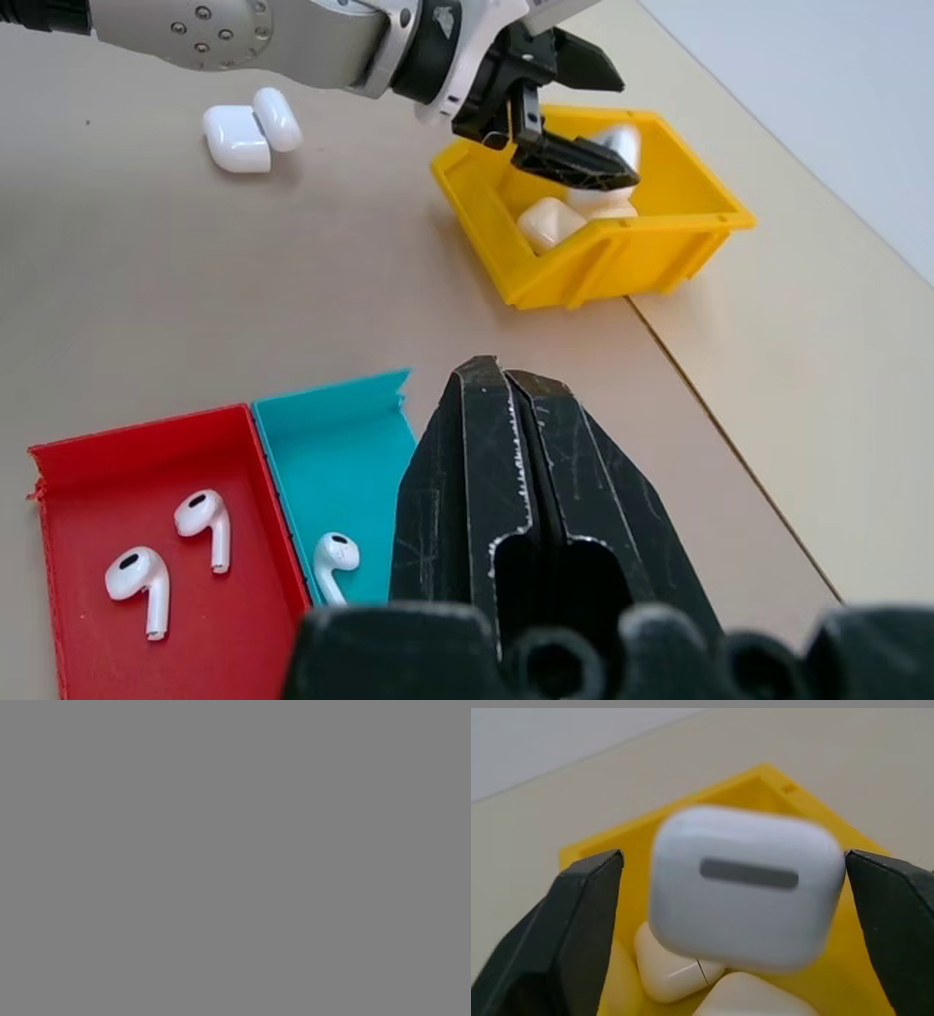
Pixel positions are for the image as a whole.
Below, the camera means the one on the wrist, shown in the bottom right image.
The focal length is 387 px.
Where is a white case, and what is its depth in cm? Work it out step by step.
Position in the image: (748, 885)
Endpoints: (650, 876), (837, 902)
Span in pixels = √((837 − 650)² + (902 − 876)²) = 189 px
Physical span ≈ 4.6 cm
Depth = focal length × physical span / span in pixels = 387 × 4.6 / 189 = 9.4 cm
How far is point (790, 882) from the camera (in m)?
0.090
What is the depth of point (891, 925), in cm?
7.8
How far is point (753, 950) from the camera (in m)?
0.099
